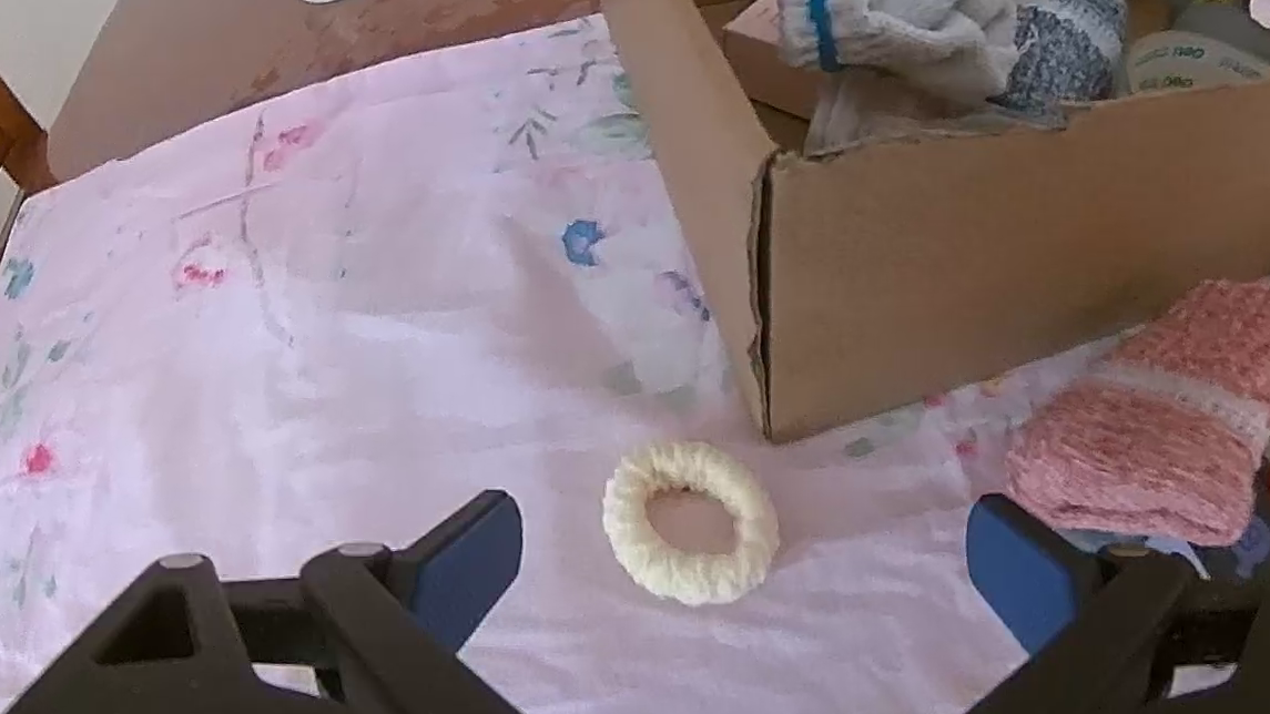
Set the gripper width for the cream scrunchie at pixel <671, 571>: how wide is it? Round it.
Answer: roughly 4 centimeters
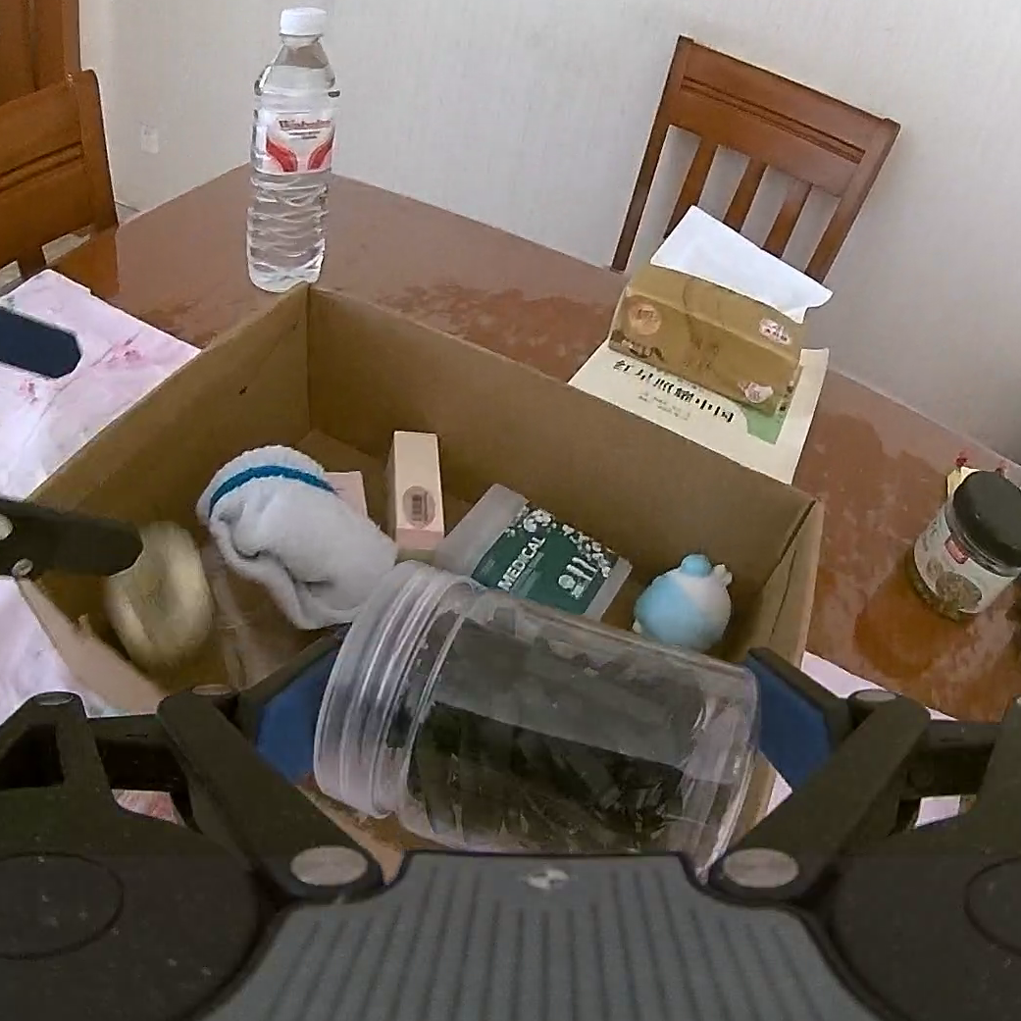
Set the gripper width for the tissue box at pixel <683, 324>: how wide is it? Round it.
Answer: roughly 7 centimeters
